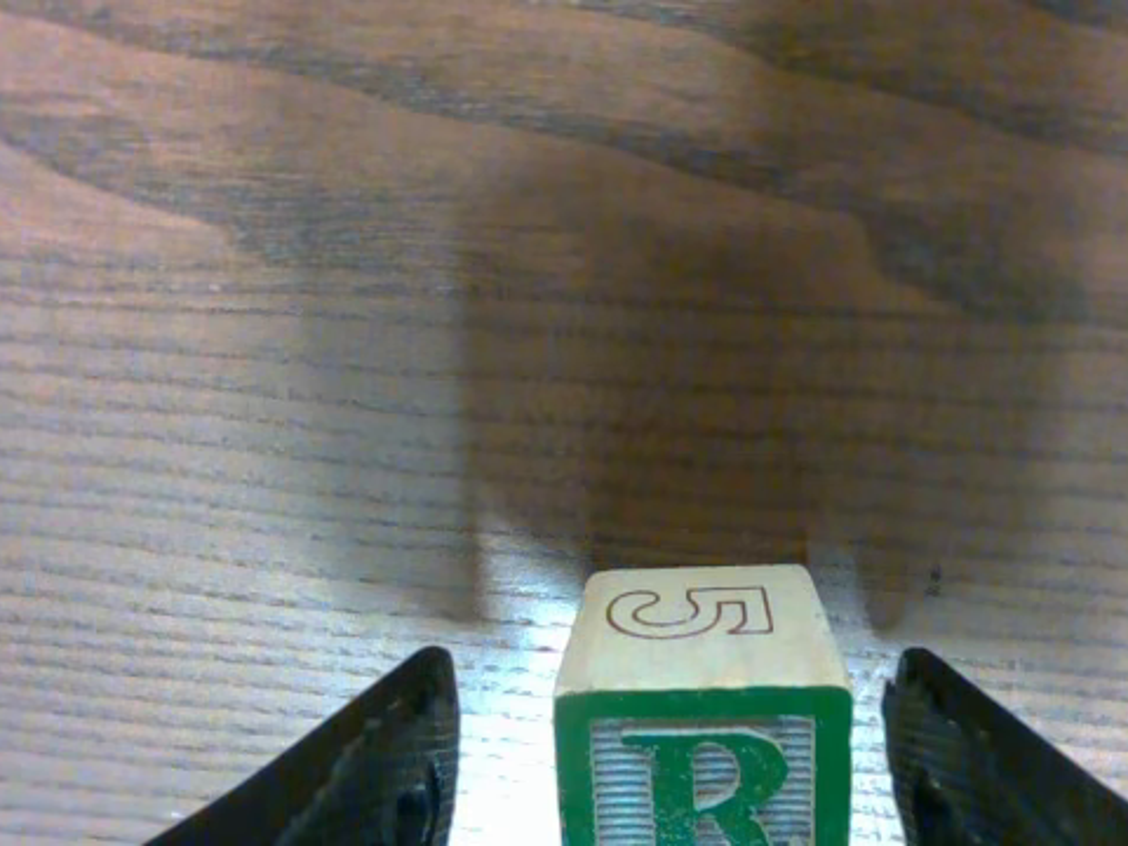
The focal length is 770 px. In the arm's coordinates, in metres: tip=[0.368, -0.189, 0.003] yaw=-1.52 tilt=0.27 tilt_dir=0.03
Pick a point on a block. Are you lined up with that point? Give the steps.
Block: pixel (703, 694)
Where the gripper would land: (658, 693)
Gap right in the picture: about 0.004 m
Gap up in the picture: about 0.011 m
Picture right, in the arm's axes = (cos(yaw), sin(yaw)) = (cos(-1.52), sin(-1.52)) = (0.051, -0.999)
Picture up, in the arm's axes = (-sin(yaw), cos(yaw)) = (0.999, 0.051)
Move = gap right * picture right + gap up * picture up = 0.004 * (0.051, -0.999) + 0.011 * (0.999, 0.051) = (0.011, -0.003) m
New position = tip + move = (0.368, -0.189) + (0.011, -0.003) = (0.379, -0.192) m
Length of the move = sqrt(0.011^2 + (-0.003)^2) = 0.011 m
Lined up (within 0.02 m)? 0.011 < 0.02, so yes
